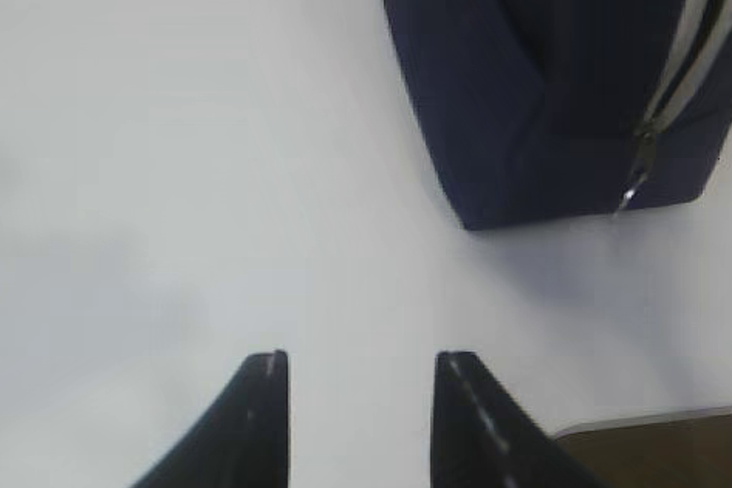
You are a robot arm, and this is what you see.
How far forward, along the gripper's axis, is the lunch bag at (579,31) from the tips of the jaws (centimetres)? Roughly 20.3 cm ahead of the tips.
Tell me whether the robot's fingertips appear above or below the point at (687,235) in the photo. The robot's fingertips appear below the point at (687,235) in the photo.
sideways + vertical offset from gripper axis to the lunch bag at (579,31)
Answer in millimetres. Shift 87 mm to the right and 30 mm up.
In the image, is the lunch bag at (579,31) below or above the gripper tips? The lunch bag at (579,31) appears above the gripper tips in the image.
